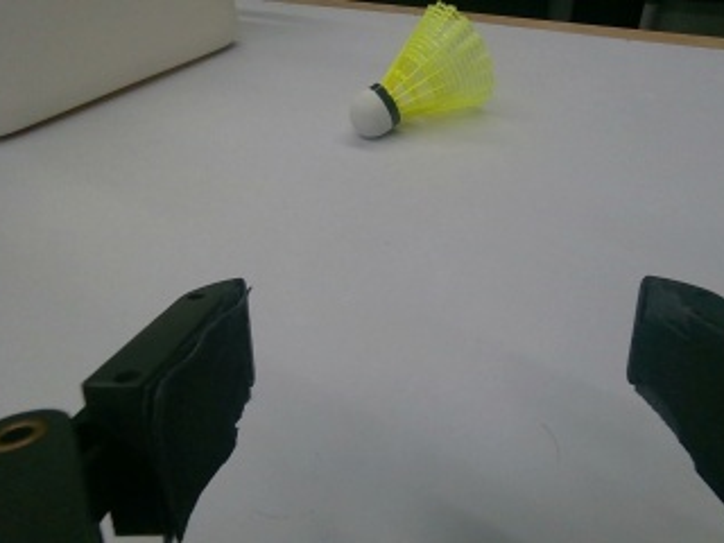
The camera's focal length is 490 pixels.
The 3D distance between the spot at x=290, y=50 and the spot at x=682, y=340 comes to 0.423 meters.
Between the spot at x=229, y=71 and the spot at x=682, y=340, the one lying at greater depth is the spot at x=229, y=71.
Relative to the camera, the spot at x=618, y=487 sits at a depth of 0.128 meters.
The estimated depth of the spot at x=496, y=507 from the camera is 0.128 meters.
The z-distance from the camera to the spot at x=462, y=494 is 0.132 meters.
The spot at x=630, y=399 sits 0.147 meters from the camera.
The actual distance between the spot at x=618, y=487 and the spot at x=496, y=507 is close to 0.034 meters.
